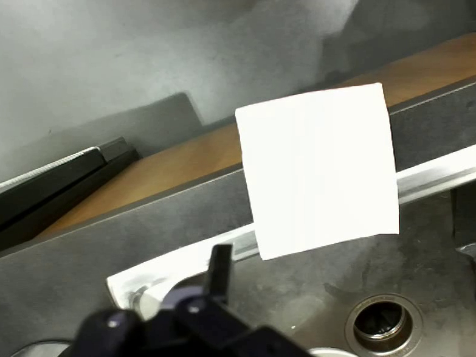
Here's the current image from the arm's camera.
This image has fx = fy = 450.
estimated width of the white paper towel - 14.2 centimetres.
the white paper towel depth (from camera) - 42.5 centimetres.
